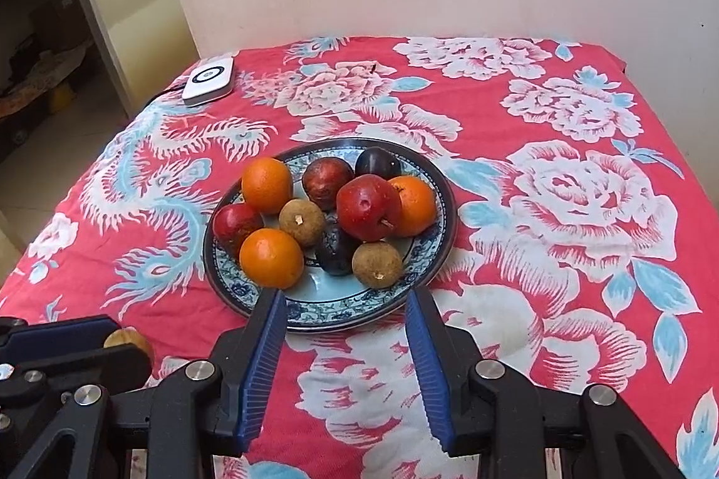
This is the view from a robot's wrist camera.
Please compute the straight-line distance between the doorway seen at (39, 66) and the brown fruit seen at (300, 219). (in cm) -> Around 332.1 centimetres
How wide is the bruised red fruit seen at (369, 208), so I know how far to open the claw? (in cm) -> Around 3.1 centimetres
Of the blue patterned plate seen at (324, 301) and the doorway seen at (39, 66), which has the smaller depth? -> The blue patterned plate
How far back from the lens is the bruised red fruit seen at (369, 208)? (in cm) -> Around 17.5 centimetres
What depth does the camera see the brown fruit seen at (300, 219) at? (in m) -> Around 0.205 metres
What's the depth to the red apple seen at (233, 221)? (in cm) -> Around 20.7 centimetres
